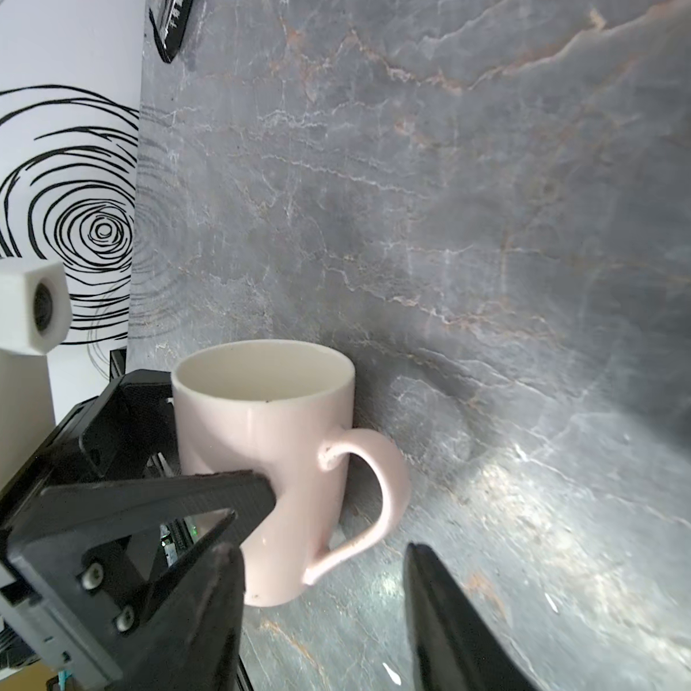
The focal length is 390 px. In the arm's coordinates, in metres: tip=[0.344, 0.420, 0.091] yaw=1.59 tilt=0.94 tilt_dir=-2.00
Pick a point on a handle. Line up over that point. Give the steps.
Handle: at (363, 442)
Spot straight below the gripper: (482, 472)
Gap right in the image ≈ -0.030 m
Gap up in the image ≈ 0.011 m
Image right, in the arm's axes = (cos(yaw), sin(yaw)) = (cos(1.59), sin(1.59)) = (-0.019, 1.000)
Image up, in the arm's axes = (-sin(yaw), cos(yaw)) = (-1.000, -0.019)
Move = gap right × image right + gap up × image up = -0.030 × (-0.019, 1.000) + 0.011 × (-1.000, -0.019) = (-0.010, -0.030) m
Target = tip + move = (0.344, 0.420) + (-0.010, -0.030) = (0.334, 0.390) m
Length of the move = √((-0.010)² + (-0.030)²) = 0.032 m
Lined up to begin with (within 0.02 m)? 0.032 ≥ 0.02, so no
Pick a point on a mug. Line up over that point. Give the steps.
Mug: at (267, 421)
Spot straight below the gripper: (482, 472)
Gap right in the image ≈ -0.051 m
Gap up in the image ≈ 0.019 m
Image right, in the arm's axes = (cos(yaw), sin(yaw)) = (cos(1.59), sin(1.59)) = (-0.019, 1.000)
Image up, in the arm's axes = (-sin(yaw), cos(yaw)) = (-1.000, -0.019)
Move = gap right × image right + gap up × image up = -0.051 × (-0.019, 1.000) + 0.019 × (-1.000, -0.019) = (-0.018, -0.051) m
Target = tip + move = (0.344, 0.420) + (-0.018, -0.051) = (0.326, 0.369) m
Length of the move = √((-0.018)² + (-0.051)²) = 0.054 m
Lined up to begin with (within 0.02 m)? 0.054 ≥ 0.02, so no
